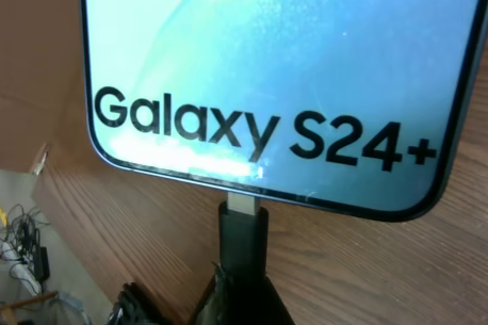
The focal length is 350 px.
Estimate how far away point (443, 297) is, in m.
0.307
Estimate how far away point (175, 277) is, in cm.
48.4
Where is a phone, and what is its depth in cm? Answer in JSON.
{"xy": [278, 85], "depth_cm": 6.6}
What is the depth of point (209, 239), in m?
0.463
